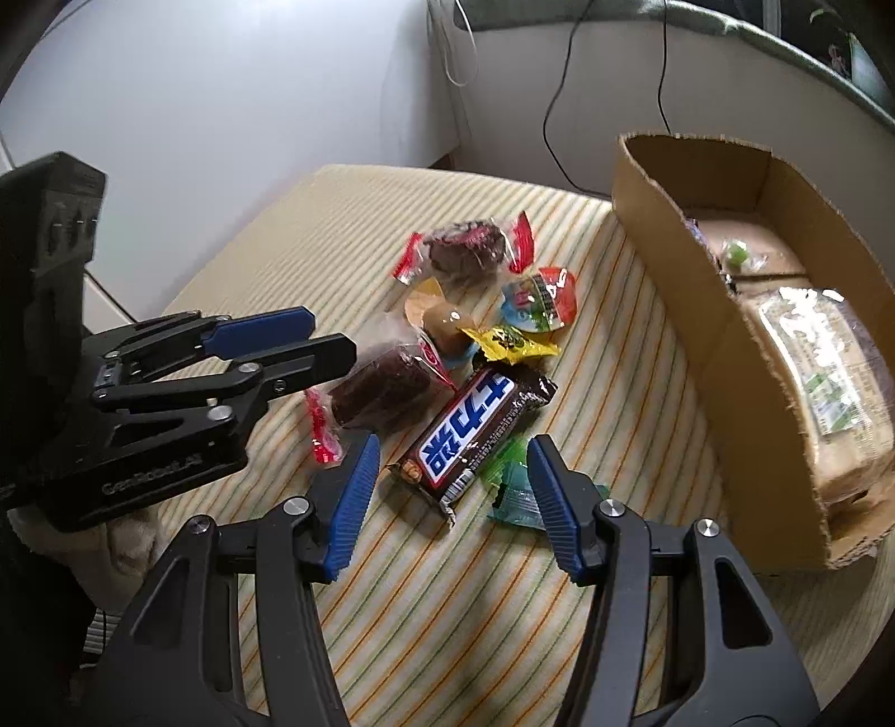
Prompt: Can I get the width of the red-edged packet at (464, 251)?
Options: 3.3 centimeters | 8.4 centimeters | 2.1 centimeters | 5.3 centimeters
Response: 3.3 centimeters

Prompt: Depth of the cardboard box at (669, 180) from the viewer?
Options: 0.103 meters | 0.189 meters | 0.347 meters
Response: 0.189 meters

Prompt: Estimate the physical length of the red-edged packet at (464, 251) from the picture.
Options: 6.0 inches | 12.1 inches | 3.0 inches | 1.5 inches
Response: 3.0 inches

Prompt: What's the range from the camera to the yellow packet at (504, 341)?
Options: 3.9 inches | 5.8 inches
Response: 5.8 inches

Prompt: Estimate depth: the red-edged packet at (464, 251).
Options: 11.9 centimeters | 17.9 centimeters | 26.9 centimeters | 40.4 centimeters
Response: 17.9 centimeters

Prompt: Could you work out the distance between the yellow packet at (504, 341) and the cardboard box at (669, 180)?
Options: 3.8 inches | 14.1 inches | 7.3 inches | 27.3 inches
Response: 7.3 inches

